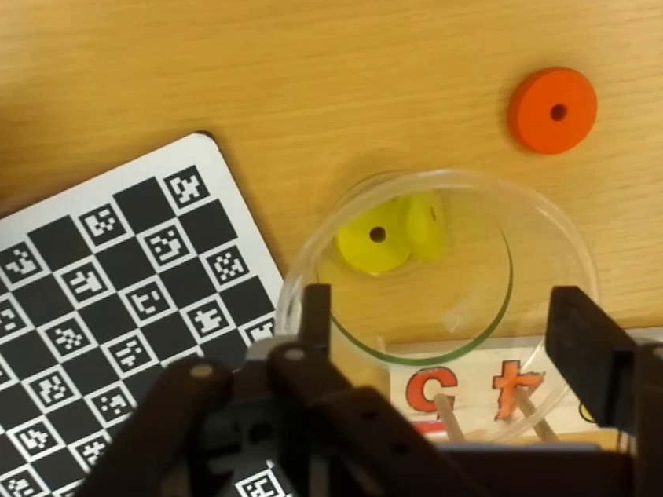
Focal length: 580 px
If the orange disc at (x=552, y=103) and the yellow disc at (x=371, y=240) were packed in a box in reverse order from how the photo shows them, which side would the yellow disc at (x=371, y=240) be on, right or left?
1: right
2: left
1
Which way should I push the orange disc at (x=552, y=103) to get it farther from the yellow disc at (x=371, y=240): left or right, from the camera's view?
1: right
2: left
1
